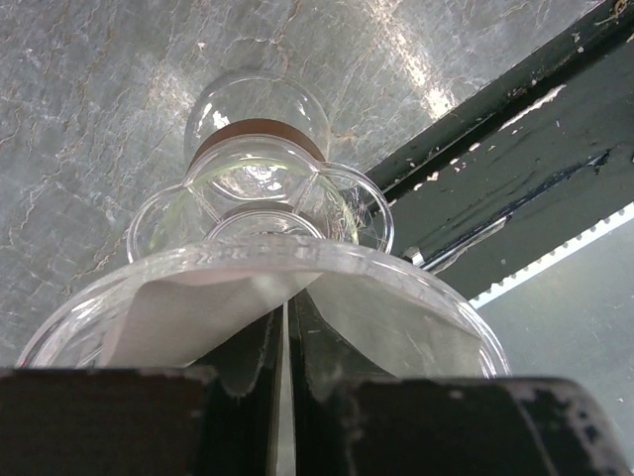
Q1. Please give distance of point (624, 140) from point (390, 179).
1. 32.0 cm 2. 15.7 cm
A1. 2. 15.7 cm

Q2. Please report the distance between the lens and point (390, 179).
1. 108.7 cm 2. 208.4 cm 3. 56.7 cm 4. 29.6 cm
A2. 4. 29.6 cm

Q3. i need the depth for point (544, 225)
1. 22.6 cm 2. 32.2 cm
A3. 2. 32.2 cm

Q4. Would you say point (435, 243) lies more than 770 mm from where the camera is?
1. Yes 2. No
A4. 2. No

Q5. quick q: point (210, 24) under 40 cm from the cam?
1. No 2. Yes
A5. 2. Yes

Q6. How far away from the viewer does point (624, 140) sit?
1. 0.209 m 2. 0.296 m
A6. 2. 0.296 m

